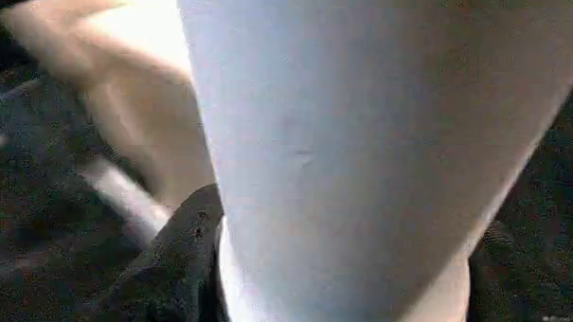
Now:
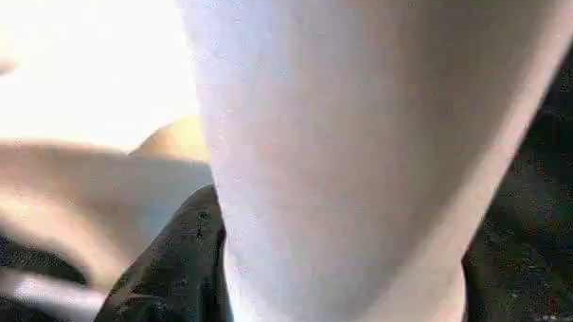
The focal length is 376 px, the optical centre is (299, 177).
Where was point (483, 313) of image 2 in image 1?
on the gripper
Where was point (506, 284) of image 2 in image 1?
on the gripper
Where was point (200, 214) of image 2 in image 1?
on the gripper
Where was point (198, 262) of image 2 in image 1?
on the gripper
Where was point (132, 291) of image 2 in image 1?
on the gripper
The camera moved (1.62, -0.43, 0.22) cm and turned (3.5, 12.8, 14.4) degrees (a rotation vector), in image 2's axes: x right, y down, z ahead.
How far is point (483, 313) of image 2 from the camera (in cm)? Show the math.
Match in image 1: it moves with the camera, so can't triangulate
Depth by eye ≈ 6.8 cm
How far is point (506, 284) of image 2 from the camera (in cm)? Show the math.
Match in image 1: it moves with the camera, so can't triangulate
Depth by eye ≈ 6.7 cm
